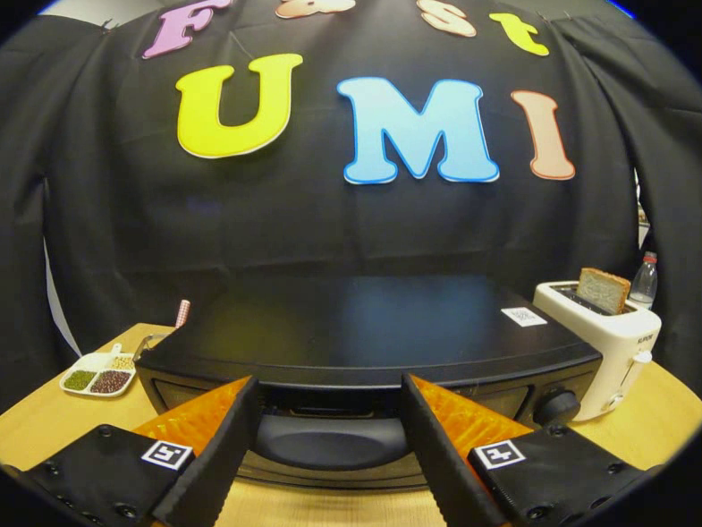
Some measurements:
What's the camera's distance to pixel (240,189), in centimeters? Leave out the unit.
56.0
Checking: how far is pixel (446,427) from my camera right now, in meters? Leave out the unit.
0.088
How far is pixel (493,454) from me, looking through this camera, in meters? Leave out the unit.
0.061
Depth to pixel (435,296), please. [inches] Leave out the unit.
10.4
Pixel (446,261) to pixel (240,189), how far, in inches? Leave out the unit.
18.7
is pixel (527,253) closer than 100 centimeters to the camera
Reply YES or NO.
YES.
